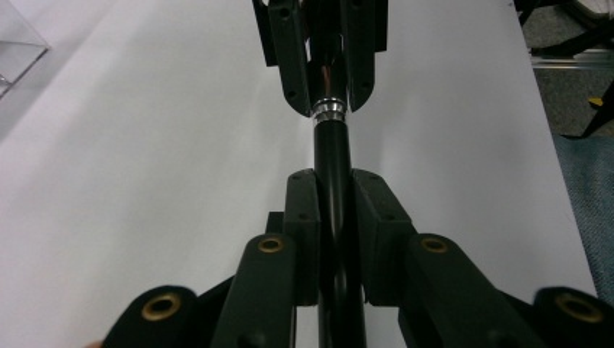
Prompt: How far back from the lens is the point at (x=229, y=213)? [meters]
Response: Its depth is about 0.146 m.

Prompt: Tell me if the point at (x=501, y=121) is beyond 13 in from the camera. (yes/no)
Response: no

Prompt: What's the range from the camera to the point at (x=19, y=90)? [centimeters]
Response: The point at (x=19, y=90) sits about 20.7 cm away.

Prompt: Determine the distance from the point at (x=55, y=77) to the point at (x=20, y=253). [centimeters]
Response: Around 12.6 cm, point to point.

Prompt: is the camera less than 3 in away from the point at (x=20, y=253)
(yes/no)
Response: no

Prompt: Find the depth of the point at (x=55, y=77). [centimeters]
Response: 21.1 cm from the camera.

